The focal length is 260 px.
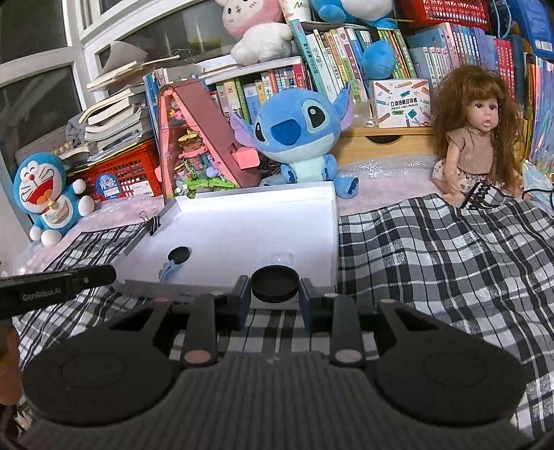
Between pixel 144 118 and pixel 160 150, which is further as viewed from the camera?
pixel 144 118

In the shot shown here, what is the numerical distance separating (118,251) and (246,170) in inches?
10.81

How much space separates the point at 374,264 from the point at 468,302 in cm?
11.7

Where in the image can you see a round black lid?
(275, 282)

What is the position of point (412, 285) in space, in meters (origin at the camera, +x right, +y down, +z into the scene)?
(0.143, 0.066, 0.233)

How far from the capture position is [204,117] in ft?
1.346

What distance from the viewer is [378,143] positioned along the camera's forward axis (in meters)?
0.462

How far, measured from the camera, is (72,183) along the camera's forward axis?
0.546m

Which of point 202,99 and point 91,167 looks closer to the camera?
point 202,99

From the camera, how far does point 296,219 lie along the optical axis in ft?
1.244

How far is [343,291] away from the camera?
255 mm

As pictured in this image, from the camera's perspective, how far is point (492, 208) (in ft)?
0.963

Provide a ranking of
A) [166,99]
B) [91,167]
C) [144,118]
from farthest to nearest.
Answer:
[91,167] → [144,118] → [166,99]

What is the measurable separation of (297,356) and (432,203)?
1.198 feet

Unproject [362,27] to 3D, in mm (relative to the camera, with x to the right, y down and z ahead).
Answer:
(180, -395, 396)

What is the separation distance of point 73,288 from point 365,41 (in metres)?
0.599

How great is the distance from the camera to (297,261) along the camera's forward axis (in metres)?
0.306

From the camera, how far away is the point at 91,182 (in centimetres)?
59.8
